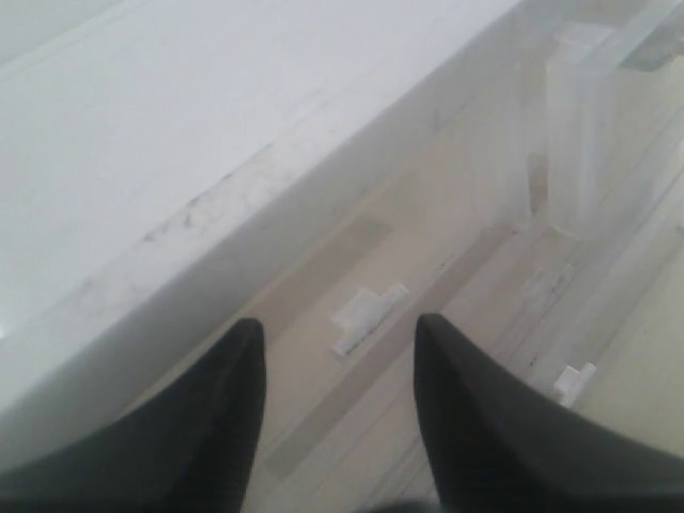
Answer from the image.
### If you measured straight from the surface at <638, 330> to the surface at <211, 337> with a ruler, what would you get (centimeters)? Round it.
29 cm.

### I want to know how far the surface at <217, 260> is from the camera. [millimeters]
107 mm.

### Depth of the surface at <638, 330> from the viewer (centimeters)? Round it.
32 cm.

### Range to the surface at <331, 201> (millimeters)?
124 mm.

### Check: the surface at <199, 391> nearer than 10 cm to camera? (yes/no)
Yes.

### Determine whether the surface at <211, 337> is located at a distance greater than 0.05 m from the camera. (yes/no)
Yes.

